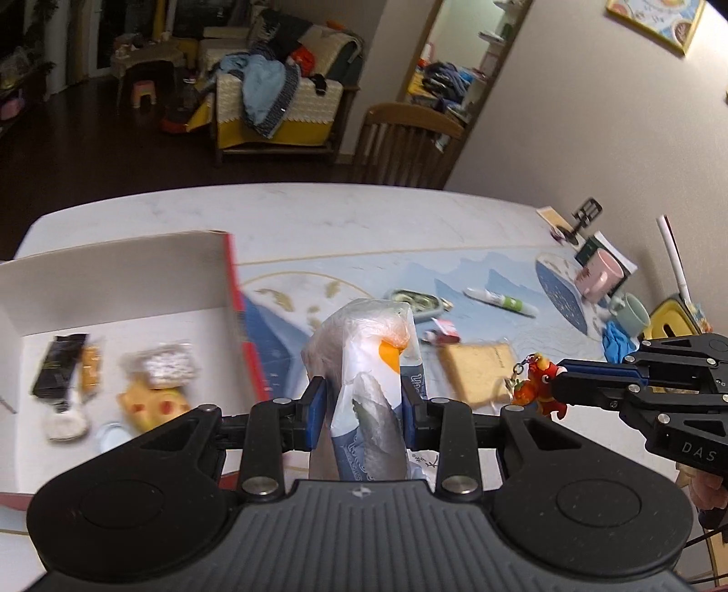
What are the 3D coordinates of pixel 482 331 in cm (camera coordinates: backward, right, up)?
(-46.1, 17.3, -3.8)

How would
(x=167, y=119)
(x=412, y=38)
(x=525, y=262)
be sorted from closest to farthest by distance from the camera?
(x=525, y=262) → (x=412, y=38) → (x=167, y=119)

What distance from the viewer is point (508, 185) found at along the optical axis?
106.5 centimetres

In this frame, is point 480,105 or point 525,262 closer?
point 525,262

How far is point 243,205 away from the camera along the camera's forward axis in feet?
1.611

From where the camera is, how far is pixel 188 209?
45.1 centimetres

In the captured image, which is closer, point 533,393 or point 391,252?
point 533,393

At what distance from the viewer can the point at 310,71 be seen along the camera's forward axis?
1.622 metres

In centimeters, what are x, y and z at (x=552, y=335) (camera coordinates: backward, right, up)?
(-50.5, 32.0, -5.2)

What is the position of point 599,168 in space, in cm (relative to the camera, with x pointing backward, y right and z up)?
(-75.5, 69.1, 39.3)

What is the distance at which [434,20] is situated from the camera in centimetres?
151.6

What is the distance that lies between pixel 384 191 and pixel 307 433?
58.8 cm

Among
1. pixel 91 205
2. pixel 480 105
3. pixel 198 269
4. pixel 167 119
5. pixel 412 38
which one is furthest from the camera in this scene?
pixel 167 119

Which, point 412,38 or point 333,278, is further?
point 412,38

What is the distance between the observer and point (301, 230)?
48.7 cm

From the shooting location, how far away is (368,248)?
0.504 meters

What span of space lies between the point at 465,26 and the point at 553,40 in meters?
3.070

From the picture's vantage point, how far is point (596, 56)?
0.625 meters

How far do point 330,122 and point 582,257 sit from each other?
63.23 inches

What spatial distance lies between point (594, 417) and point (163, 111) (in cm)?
318.7

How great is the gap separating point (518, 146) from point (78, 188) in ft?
7.145

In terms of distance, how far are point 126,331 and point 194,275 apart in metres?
0.105

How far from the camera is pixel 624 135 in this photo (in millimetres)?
651
